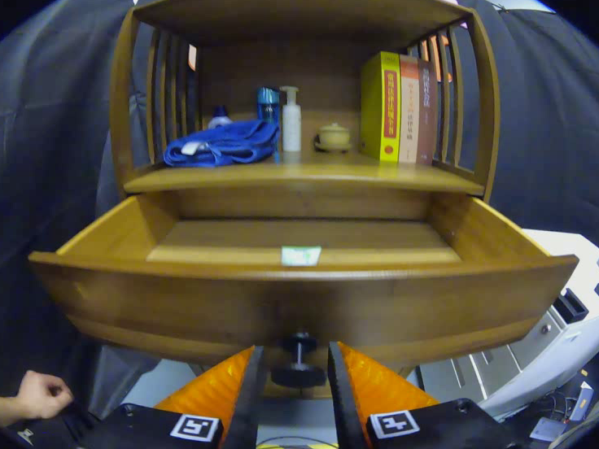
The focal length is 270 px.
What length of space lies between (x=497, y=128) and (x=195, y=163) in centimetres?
50.2

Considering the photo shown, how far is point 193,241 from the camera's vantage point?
43.5 cm

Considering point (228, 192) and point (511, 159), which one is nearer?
point (228, 192)

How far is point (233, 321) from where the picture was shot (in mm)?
168

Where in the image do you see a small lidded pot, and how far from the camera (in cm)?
(334, 137), 57.4 cm

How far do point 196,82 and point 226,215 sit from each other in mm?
434

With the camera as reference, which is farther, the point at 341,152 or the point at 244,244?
the point at 341,152

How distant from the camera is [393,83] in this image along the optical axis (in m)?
0.444

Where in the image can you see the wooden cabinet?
(306, 23)

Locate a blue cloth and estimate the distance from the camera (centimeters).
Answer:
[221,145], 42.4 centimeters

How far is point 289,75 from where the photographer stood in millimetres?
591

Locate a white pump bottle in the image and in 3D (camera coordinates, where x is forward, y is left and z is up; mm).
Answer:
(291, 121), at (599, 18, 286)

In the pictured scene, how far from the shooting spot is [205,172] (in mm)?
392

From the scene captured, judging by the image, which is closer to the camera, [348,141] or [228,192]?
[228,192]

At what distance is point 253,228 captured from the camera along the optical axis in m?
0.479

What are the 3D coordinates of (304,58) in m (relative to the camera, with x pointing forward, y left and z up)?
(0.570, -0.015, 0.506)

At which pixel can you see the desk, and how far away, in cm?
(302, 178), 34.2 cm

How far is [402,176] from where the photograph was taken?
36.5cm

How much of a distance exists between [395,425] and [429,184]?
34.6 centimetres

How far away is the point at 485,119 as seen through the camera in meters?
0.303

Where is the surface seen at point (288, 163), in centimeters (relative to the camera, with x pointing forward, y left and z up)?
(43.9, 1.8, 11.8)

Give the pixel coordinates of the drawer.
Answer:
[302,304]

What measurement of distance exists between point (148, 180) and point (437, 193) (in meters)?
0.506
